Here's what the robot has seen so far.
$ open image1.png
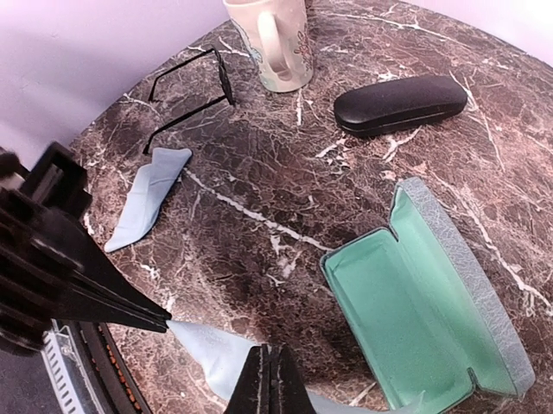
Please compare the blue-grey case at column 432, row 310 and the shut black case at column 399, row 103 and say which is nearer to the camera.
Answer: blue-grey case
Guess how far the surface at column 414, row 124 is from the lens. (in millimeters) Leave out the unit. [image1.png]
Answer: 288
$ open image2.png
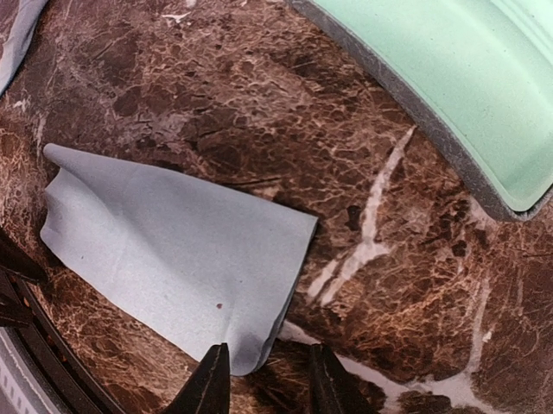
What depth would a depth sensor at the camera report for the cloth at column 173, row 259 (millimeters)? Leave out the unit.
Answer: 111
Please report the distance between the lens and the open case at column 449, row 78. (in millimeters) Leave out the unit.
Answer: 89
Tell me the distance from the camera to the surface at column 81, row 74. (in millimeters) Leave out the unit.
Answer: 139
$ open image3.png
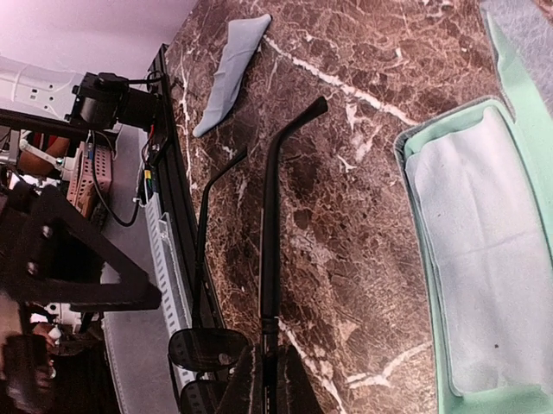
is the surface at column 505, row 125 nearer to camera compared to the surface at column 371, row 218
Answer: yes
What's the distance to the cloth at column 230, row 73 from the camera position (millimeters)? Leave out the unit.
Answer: 289
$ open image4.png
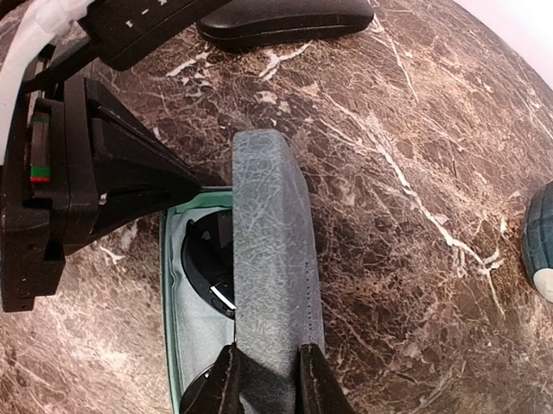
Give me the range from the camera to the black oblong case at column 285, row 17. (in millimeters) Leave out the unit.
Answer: 192
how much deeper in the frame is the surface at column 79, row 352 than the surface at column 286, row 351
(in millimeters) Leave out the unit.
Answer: 62
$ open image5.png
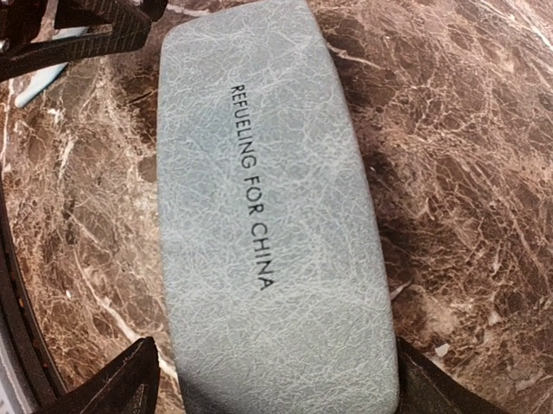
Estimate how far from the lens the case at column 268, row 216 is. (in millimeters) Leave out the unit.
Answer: 82
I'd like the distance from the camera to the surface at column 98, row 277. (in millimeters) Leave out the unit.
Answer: 134
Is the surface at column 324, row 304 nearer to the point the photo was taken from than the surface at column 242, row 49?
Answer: yes
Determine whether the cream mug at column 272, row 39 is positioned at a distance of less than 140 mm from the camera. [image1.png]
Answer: no
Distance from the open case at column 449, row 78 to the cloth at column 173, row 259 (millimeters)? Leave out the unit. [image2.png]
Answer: 127
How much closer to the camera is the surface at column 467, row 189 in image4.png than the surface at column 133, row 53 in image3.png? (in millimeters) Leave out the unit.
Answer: 367
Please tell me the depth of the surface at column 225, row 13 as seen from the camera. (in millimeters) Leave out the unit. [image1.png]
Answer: 576
